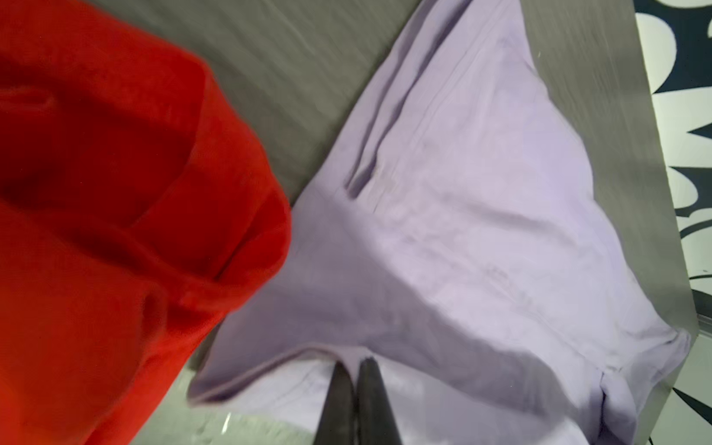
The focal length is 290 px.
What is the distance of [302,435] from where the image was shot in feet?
0.535

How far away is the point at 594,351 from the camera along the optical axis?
335 mm

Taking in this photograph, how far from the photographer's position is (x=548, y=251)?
231mm

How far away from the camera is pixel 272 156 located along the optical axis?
0.396ft

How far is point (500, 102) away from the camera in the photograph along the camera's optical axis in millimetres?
171

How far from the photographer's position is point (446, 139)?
158 millimetres

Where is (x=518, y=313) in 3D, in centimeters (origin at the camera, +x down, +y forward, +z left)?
(6.8, 23.6, -13.0)

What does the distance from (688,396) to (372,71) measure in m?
0.956

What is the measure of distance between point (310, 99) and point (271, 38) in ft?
0.083

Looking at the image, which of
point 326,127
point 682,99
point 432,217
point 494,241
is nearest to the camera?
point 326,127

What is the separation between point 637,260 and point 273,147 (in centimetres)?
45.7

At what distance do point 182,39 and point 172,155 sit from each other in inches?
1.46

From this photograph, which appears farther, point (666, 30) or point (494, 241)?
point (666, 30)

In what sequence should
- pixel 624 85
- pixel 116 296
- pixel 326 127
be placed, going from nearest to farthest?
pixel 116 296 < pixel 326 127 < pixel 624 85

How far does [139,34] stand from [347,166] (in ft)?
0.281

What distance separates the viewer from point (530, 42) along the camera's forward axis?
0.591 ft

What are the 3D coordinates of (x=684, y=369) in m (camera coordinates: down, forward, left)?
(0.303, 0.654, -0.722)

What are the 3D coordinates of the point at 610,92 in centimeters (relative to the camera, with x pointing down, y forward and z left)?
(-10.1, 24.2, -21.2)

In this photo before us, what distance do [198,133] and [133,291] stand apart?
0.050 metres

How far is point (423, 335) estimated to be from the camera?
0.183 metres

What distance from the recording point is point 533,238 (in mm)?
217

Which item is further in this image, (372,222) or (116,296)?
(372,222)
